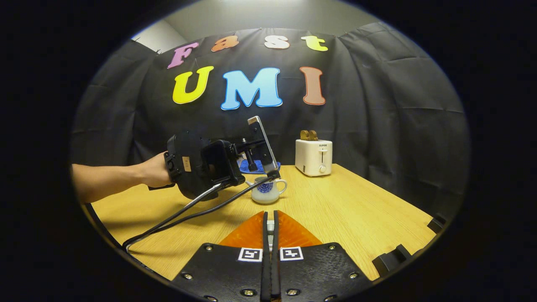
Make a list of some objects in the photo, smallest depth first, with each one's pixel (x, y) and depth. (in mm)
white toaster: [313, 158]; 510 mm
yellow letter U: [179, 96]; 649 mm
blue letter M: [264, 82]; 671 mm

